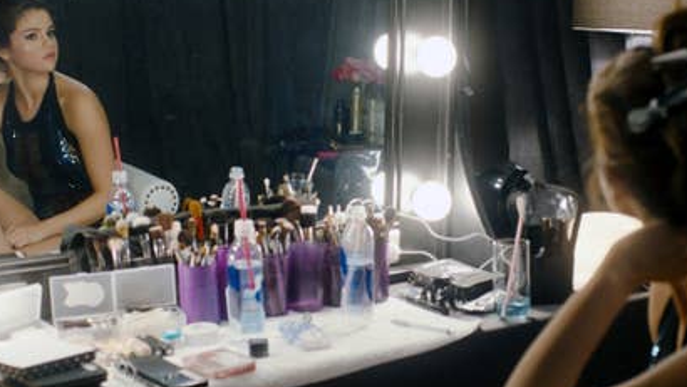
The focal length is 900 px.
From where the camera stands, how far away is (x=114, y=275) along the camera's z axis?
175 cm

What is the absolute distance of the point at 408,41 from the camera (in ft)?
7.15

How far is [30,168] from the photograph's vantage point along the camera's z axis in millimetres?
1762

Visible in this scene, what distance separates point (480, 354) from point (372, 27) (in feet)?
2.67

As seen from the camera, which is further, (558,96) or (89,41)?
(558,96)

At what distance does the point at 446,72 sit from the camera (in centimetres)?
222

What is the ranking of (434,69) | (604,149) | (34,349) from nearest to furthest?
(604,149)
(34,349)
(434,69)

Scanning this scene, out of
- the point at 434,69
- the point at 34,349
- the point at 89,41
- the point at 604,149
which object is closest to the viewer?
the point at 604,149

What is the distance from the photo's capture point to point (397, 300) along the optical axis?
2.00m

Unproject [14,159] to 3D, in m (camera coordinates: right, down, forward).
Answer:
(-0.60, -0.06, 1.75)

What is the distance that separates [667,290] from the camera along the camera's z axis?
1309mm

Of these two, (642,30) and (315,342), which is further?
(642,30)

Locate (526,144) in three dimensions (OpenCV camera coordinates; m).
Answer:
(0.47, -0.13, 2.31)

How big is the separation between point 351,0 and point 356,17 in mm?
40

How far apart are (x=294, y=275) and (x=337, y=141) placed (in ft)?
1.21

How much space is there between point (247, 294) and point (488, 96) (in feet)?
2.84

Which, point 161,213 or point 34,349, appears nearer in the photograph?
point 34,349

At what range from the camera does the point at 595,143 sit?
1.14m

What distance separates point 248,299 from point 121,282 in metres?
0.24

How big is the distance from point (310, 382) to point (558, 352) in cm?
61

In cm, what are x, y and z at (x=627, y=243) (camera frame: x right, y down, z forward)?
(36, 6, 113)

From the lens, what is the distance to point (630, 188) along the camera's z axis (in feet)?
3.58

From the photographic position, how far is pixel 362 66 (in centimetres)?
213
